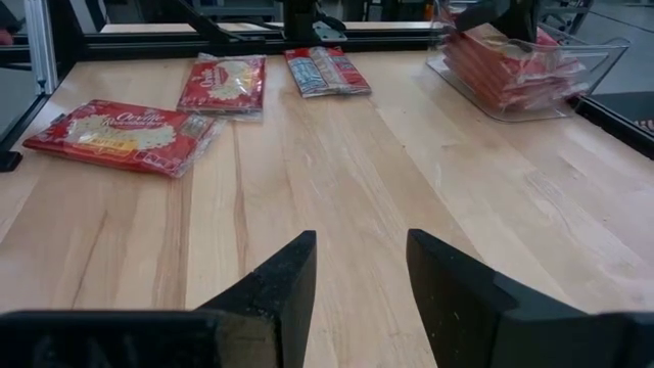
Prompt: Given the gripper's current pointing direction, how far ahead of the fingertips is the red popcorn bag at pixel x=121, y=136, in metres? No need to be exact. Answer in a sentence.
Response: The axial distance from the jaws to the red popcorn bag at pixel x=121, y=136 is 0.24 metres.

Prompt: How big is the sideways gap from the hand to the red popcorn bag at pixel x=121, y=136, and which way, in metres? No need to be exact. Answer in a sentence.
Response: The left-right offset of the red popcorn bag at pixel x=121, y=136 with respect to the end effector is 0.23 metres left.

